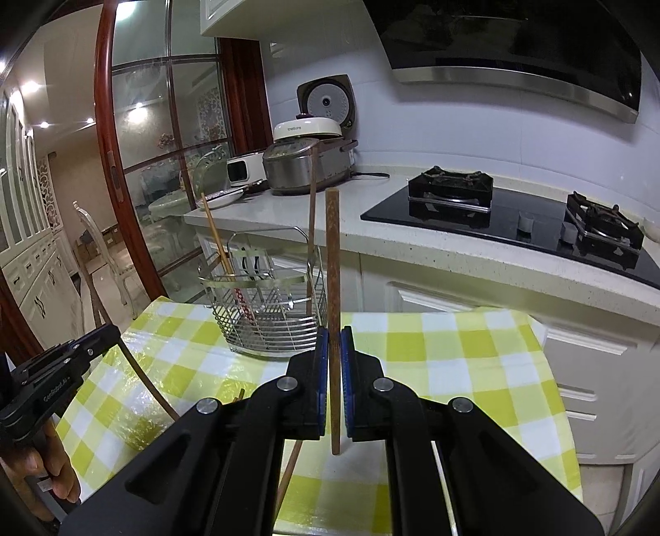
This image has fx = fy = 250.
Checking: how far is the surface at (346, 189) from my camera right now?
About 0.792 metres.

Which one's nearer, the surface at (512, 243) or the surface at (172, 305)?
The surface at (512, 243).

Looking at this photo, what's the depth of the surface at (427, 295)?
About 0.479 metres.

